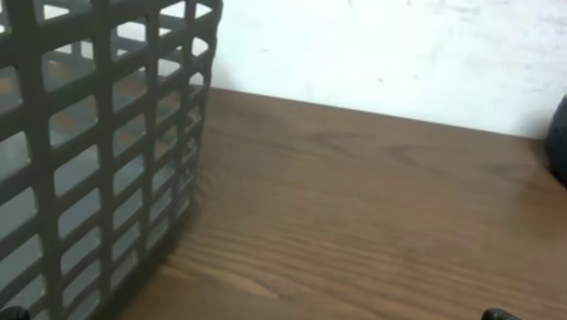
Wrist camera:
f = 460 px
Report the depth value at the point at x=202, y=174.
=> about 45.0 cm
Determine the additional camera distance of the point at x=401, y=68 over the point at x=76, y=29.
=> about 44.1 cm
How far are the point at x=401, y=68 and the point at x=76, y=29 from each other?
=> about 49.7 cm
